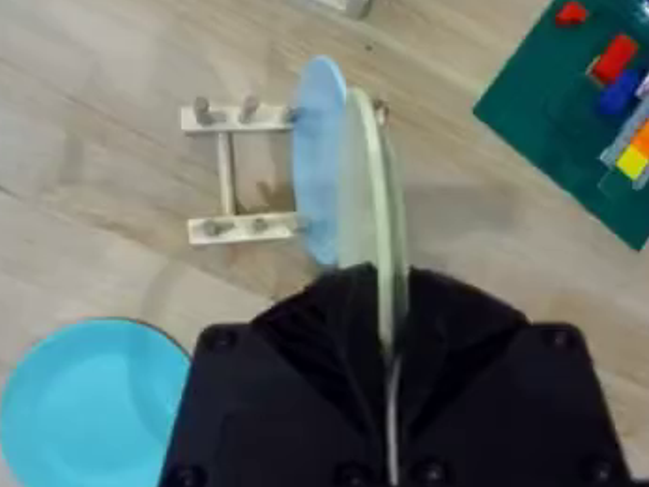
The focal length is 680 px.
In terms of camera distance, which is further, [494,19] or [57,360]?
[494,19]

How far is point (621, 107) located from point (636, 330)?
0.528 feet

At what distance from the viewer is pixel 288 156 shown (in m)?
0.44

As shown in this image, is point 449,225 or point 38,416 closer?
point 38,416

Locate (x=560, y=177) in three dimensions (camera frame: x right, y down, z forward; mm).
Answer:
(166, -47, 468)

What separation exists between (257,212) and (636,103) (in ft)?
0.91

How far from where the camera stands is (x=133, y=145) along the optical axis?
0.43m

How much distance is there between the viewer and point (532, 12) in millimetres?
467

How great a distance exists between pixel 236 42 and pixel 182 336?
0.615 ft

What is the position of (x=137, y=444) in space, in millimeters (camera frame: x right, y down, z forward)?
(-112, 121, 426)

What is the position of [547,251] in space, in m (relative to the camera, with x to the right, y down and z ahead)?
(0.156, 0.006, 0.470)

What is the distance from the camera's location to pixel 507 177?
0.47 meters

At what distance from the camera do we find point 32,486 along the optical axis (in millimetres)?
416

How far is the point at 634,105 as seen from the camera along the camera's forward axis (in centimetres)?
47.1

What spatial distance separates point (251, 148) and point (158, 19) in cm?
9.7

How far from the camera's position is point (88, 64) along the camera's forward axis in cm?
42.5

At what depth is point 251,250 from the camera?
44.0cm

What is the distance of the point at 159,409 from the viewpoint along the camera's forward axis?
42.7 centimetres

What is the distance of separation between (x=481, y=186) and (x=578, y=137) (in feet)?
0.26

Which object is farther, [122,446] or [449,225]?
[449,225]

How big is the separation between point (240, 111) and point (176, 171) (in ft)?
0.18
